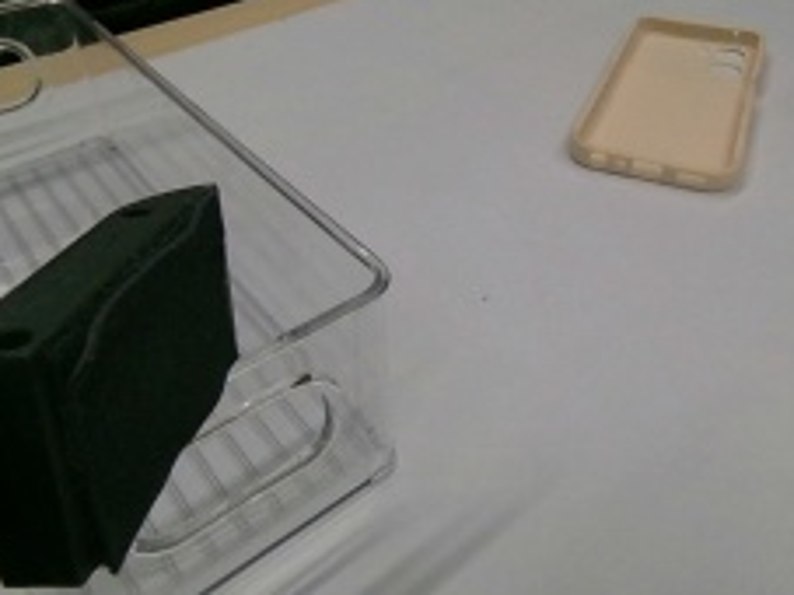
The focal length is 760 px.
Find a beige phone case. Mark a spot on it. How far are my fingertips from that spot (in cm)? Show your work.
Where the fingertips would meet: pixel (568, 267), depth ~ 11.2 cm
Beige phone case: pixel (666, 110), depth ~ 40.3 cm
Ahead = object depth - fingertip depth = 40.3 - 11.2 = 29.1 cm
Right of the fingertips ~ 8.0 cm
Down from the fingertips ~ -6.6 cm
Straight-line distance = sqrt(ahead**2 + right**2 + down**2) = sqrt(29.1**2 + 8.0**2 + (-6.6)**2) = 30.9 cm
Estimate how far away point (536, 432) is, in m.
0.237
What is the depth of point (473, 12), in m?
0.509
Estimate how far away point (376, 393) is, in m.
0.201
